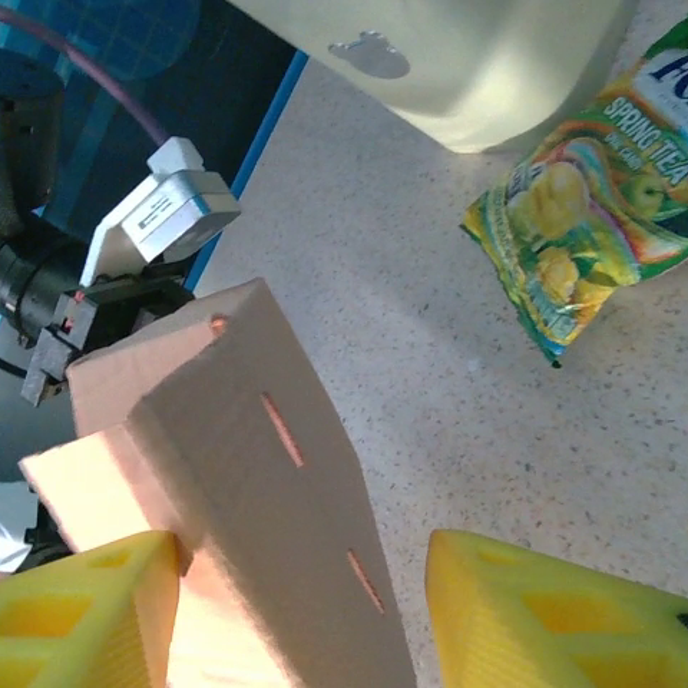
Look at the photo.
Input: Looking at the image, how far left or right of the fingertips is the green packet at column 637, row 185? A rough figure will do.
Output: 15 centimeters right
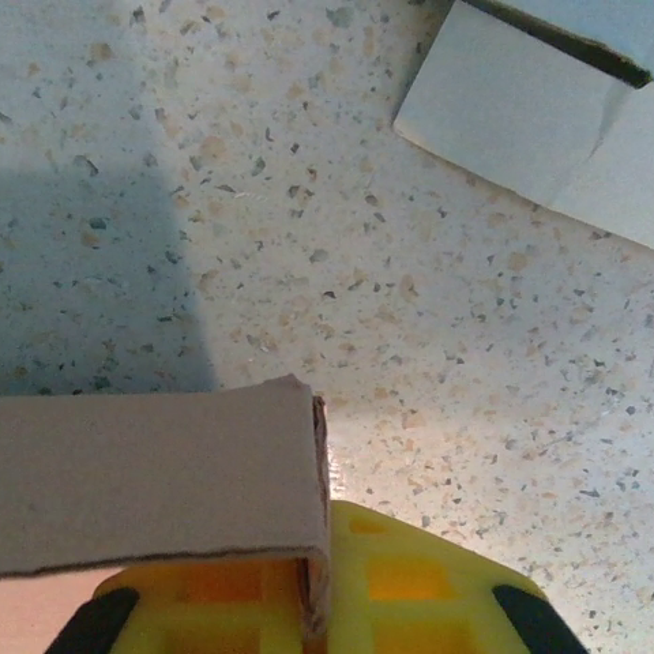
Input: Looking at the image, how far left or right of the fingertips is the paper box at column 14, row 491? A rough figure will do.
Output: 4 centimeters left
